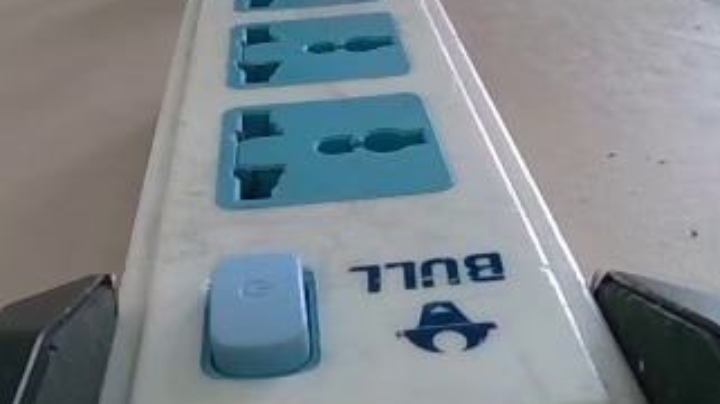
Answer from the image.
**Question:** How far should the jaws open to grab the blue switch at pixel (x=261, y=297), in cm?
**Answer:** approx. 1.1 cm

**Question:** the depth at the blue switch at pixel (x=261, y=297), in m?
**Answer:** approx. 0.098 m

